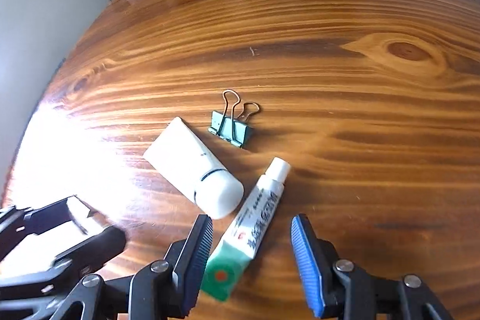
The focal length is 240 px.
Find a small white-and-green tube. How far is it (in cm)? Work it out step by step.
Position in the image: (252, 224)
Edge pixels: (233, 219), (262, 238)
Size in the image = √((262 − 233)² + (238 − 219)²) = 35 px
Physical size ≈ 2.0 cm
Distance from the camera = focal length × physical size ÷ size in the image = 240 × 2.0 ÷ 35 = 13.7 cm
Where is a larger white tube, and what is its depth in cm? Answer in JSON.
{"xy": [194, 166], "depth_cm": 14.8}
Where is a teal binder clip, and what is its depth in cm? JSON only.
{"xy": [233, 127], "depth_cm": 16.3}
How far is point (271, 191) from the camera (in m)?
0.14
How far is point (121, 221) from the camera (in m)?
0.17
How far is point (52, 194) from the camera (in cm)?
21.6
